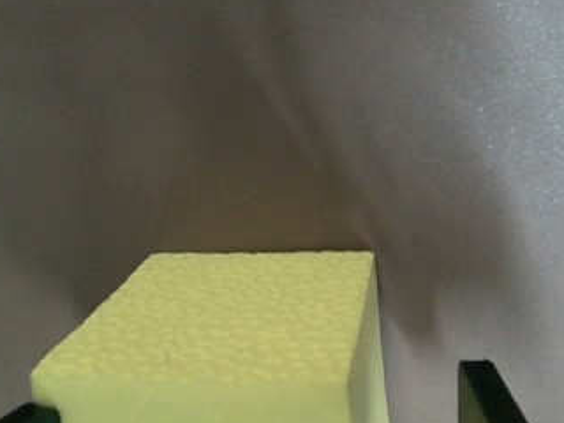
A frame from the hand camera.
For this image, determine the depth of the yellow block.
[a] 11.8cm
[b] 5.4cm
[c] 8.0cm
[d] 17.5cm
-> a
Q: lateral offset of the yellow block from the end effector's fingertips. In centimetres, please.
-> left by 0.4cm
